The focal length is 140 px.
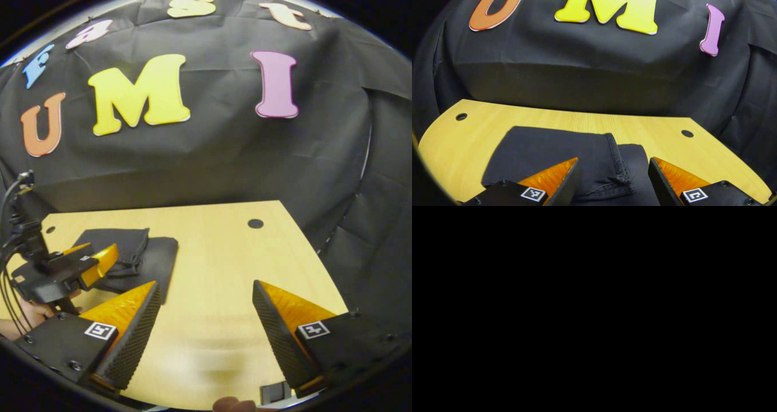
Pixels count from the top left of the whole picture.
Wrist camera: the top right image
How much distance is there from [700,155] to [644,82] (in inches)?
14.04

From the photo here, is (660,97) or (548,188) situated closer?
(548,188)

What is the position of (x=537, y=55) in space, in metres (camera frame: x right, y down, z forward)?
(-0.179, -0.159, 0.376)

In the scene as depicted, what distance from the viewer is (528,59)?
14.86 inches

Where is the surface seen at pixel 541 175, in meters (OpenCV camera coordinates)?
(-0.051, 0.071, 0.103)

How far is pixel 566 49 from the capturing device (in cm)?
37.6

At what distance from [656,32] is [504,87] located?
551 millimetres

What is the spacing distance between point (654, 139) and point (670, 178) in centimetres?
34.9

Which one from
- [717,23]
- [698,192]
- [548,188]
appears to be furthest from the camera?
[717,23]

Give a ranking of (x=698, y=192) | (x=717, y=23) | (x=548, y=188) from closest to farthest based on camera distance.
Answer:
(x=698, y=192), (x=548, y=188), (x=717, y=23)

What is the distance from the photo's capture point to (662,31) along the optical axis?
36.0 centimetres

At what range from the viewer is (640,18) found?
339 millimetres

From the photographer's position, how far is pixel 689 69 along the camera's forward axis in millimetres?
430

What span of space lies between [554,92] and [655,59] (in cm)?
34.9

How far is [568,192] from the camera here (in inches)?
3.78

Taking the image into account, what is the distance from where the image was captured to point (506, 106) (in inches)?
18.13

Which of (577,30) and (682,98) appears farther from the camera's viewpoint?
(682,98)

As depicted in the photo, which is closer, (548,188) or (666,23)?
(548,188)

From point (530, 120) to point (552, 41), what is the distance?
28.4 cm

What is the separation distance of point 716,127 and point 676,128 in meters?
0.507

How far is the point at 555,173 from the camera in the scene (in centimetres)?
10.9

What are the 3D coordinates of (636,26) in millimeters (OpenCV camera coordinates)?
(114, -266, 351)

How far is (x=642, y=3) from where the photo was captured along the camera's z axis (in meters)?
0.313
